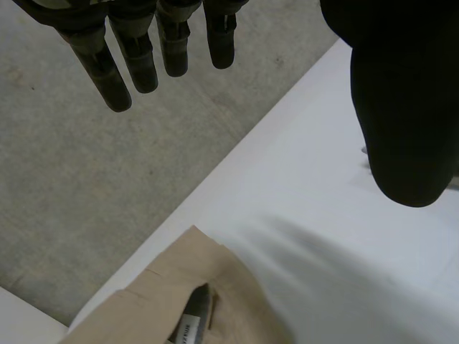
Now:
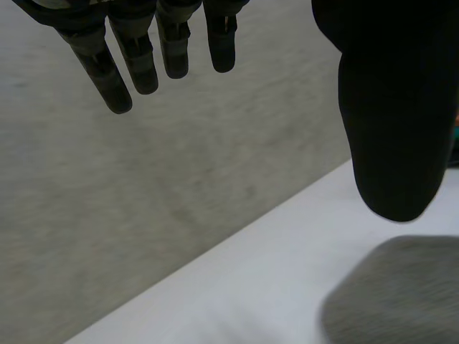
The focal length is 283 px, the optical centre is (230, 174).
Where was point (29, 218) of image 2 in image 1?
[91, 132]
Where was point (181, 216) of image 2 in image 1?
[221, 101]
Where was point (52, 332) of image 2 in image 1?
[146, 221]
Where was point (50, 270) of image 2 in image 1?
[125, 173]
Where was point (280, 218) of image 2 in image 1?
[316, 76]
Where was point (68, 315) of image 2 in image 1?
[154, 206]
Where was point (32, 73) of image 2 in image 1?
out of view
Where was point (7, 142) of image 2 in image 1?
[41, 64]
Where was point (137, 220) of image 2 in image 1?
[183, 113]
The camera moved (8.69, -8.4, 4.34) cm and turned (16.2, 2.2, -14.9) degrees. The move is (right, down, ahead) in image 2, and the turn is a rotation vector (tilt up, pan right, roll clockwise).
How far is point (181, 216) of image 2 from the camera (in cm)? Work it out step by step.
Match in image 1: (221, 101)
Lens distortion: small
With the camera's turn undone = (221, 101) rotated by (-16.2, -2.2, 14.9) degrees = (219, 180)
Disparity in x = 219 - 181 = 38 px
Pixels from centre = 219 - 230 = -11 px
Depth = (focal length × move right - pixels from centre × move ahead) / disparity = (283 × 8.69 - (-11) × 4.34) / 38 = (2459.27 - (-47.74)) / 38 = 2507.01 / 38 = 66.0 cm
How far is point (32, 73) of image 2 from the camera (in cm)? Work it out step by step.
Match in image 1: out of view, so can't triangulate
Depth by eye ≈ 55.8 cm
